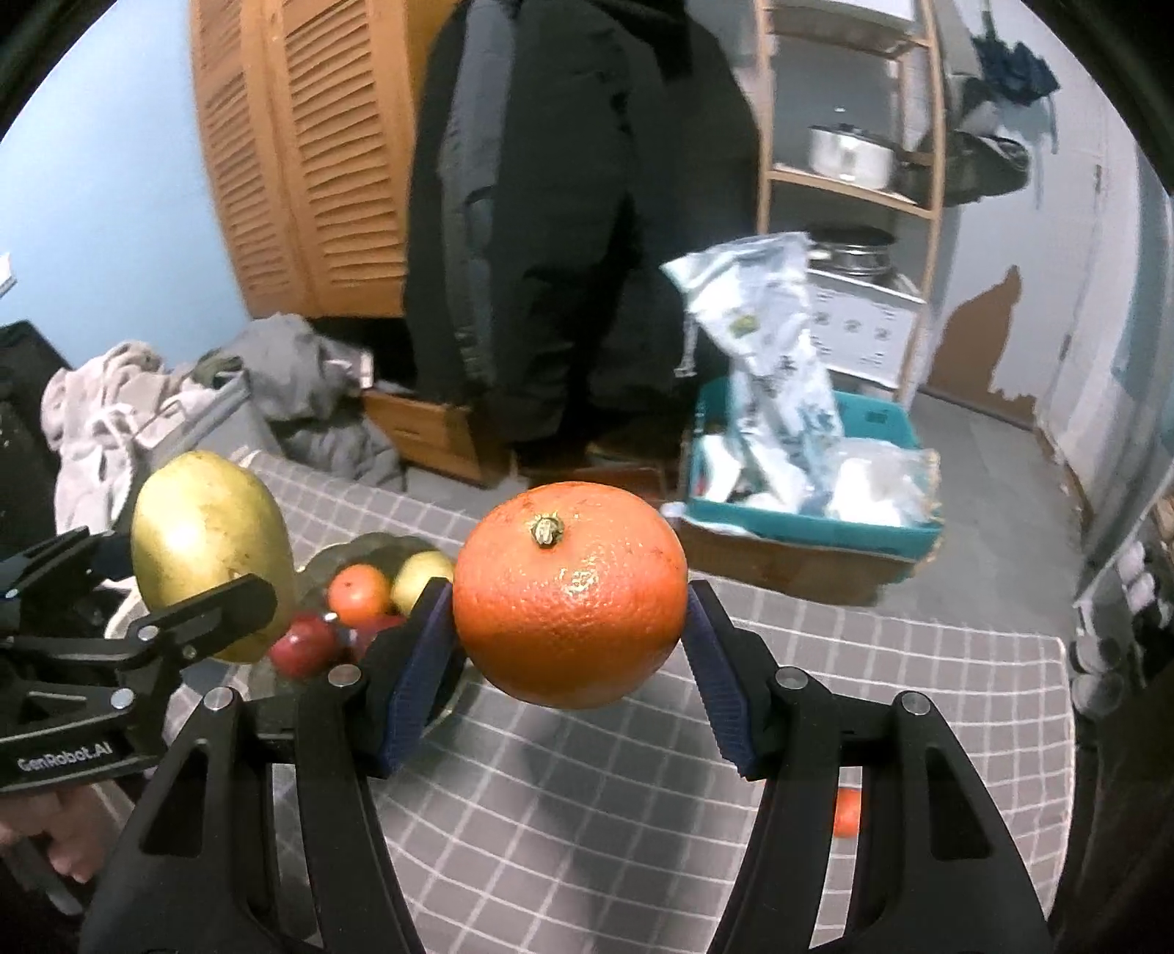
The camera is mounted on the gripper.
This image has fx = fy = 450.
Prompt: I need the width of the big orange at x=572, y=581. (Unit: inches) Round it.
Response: Approx. 2 inches

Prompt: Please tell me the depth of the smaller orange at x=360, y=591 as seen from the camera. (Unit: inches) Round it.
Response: Approx. 15 inches

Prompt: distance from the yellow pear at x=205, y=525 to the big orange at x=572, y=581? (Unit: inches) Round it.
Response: Approx. 5 inches

